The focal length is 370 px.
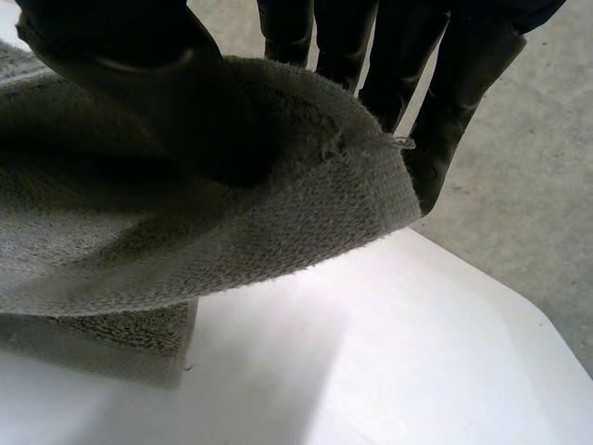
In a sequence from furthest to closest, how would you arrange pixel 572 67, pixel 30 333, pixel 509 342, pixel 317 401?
pixel 572 67 > pixel 509 342 > pixel 317 401 > pixel 30 333

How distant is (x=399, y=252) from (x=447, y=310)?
11.8 centimetres

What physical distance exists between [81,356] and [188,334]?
0.170ft

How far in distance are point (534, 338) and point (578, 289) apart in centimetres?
24.9

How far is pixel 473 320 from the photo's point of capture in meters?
0.422

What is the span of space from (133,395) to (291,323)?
0.382 ft

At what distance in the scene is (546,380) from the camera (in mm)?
383

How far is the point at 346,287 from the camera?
13.24 inches

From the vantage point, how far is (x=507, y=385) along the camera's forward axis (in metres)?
0.327

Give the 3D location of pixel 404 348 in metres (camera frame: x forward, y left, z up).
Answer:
(0.293, -0.089, -0.103)

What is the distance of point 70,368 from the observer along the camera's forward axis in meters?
0.152

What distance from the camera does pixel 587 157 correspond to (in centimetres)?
59.2

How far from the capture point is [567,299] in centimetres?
65.1

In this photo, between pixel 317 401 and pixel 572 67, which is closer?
pixel 317 401

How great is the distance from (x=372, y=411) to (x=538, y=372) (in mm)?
287

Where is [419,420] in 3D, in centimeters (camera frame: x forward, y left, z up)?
(22.8, -7.9, -12.7)

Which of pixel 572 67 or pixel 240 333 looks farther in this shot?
pixel 572 67

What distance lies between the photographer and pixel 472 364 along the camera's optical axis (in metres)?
0.325

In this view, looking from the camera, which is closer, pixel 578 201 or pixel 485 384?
pixel 485 384

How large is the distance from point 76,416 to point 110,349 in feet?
0.109

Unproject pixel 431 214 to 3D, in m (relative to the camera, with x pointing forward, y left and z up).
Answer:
(0.688, -0.261, 0.009)

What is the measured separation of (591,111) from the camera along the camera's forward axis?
0.577 m

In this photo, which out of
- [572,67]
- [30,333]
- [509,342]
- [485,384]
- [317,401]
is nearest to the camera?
[30,333]
